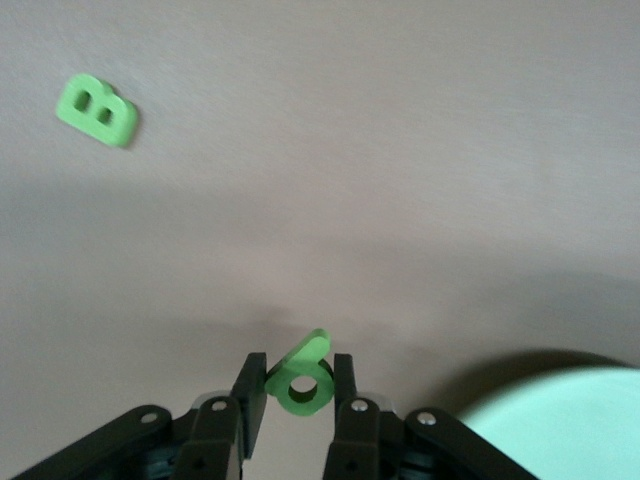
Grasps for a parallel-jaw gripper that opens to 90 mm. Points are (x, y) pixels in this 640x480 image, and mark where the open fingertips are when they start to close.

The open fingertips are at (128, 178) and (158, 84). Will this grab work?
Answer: No

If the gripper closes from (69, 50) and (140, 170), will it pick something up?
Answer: Yes

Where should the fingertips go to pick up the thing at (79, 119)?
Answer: [[84, 155], [123, 64]]

